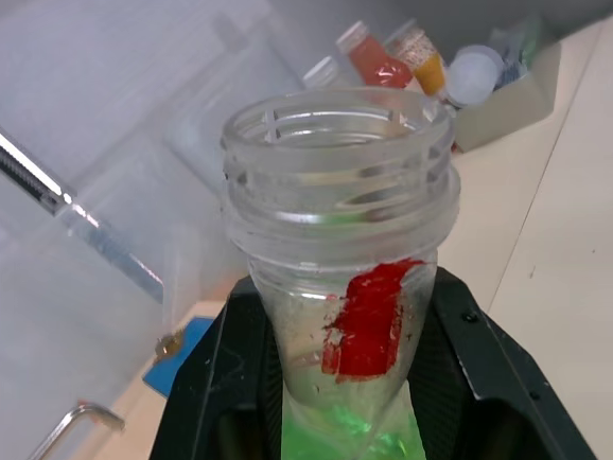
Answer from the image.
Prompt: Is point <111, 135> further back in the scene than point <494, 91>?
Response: yes

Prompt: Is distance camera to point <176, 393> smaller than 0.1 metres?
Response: yes

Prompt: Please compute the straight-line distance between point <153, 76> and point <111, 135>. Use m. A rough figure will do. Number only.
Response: 0.11

